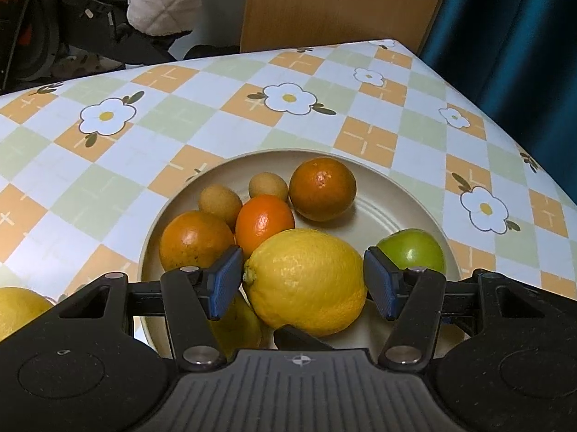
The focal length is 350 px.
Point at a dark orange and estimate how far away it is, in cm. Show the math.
Pixel: (323, 188)
Opposite edges: (300, 164), (343, 214)
Span in pixels = √((343 - 300)² + (214 - 164)²) = 66 px
Real span ≈ 4.3 cm
Distance from the camera = focal length · real span / span in pixels = 350 · 4.3 / 66 = 22.8 cm
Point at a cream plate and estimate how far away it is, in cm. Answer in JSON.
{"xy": [382, 199], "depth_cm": 25.3}
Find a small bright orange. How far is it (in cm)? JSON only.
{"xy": [264, 220], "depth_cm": 19.0}
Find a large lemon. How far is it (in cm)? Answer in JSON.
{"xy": [306, 280], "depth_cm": 14.4}
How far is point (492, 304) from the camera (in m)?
0.071
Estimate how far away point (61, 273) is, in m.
0.176
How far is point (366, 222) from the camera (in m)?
0.246
